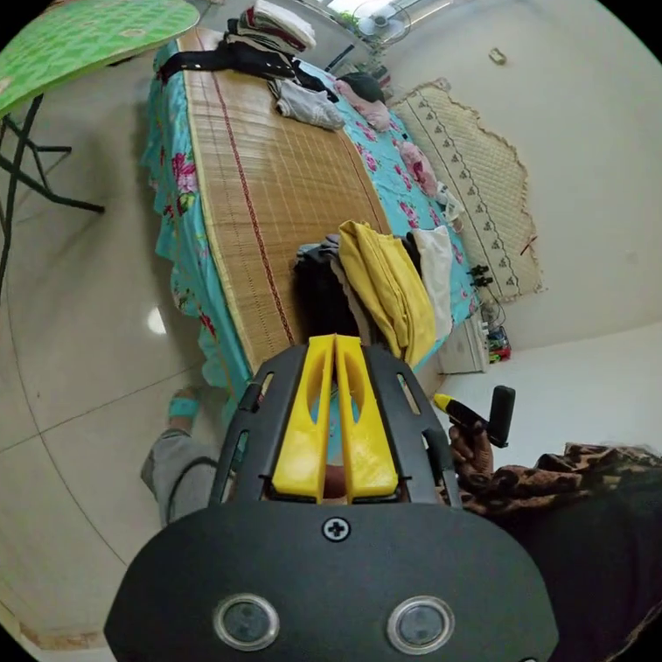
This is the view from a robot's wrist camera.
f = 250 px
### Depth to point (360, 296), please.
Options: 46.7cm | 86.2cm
46.7cm

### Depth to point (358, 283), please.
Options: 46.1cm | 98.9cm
46.1cm

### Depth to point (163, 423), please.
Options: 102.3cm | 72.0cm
72.0cm

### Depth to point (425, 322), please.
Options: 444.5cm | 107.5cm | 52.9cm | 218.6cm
52.9cm

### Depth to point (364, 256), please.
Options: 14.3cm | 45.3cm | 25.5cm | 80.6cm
45.3cm

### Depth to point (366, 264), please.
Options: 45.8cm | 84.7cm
45.8cm

